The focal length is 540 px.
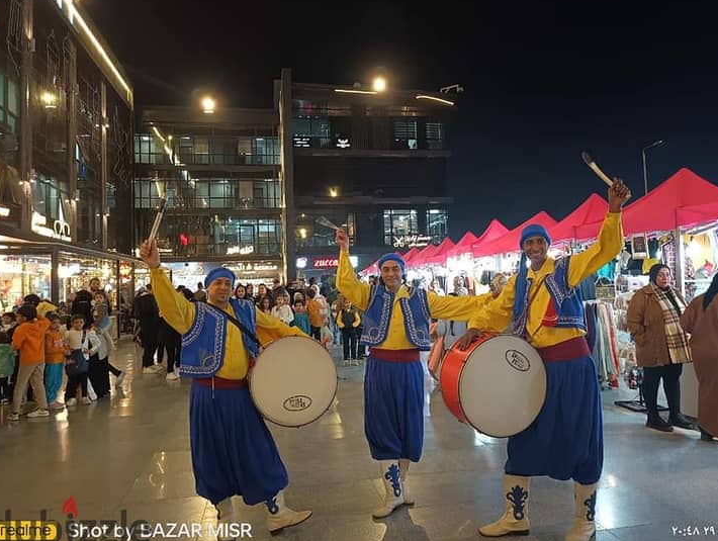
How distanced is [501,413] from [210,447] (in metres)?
1.70

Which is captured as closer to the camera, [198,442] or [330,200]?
[198,442]

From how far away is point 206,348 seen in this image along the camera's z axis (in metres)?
3.20

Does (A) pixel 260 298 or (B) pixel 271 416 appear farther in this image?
(A) pixel 260 298

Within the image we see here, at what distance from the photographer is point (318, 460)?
479 centimetres

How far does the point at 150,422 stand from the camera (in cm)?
653

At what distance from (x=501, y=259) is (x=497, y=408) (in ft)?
28.2

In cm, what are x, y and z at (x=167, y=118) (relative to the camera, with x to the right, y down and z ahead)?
(-1190, -944, 3351)

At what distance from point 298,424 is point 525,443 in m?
1.34

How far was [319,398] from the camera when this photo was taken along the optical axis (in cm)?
331

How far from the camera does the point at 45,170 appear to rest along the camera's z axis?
16.7 meters

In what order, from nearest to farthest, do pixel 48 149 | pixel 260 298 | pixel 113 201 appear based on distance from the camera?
pixel 260 298 → pixel 48 149 → pixel 113 201

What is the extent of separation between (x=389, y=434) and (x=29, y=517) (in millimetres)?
2547

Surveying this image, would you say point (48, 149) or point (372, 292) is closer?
point (372, 292)

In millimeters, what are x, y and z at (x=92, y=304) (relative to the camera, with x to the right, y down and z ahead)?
(-4924, 630, 10102)

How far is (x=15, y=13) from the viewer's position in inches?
568

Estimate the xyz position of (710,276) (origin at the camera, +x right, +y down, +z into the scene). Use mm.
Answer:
(4823, 83, 7203)

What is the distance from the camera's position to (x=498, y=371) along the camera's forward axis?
3.07 m

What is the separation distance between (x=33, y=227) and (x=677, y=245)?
14415 mm

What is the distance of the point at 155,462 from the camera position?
4919 mm

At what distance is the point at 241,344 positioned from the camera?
331 centimetres

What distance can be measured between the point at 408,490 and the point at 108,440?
3607mm

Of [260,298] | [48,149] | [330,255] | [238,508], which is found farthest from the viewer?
[330,255]
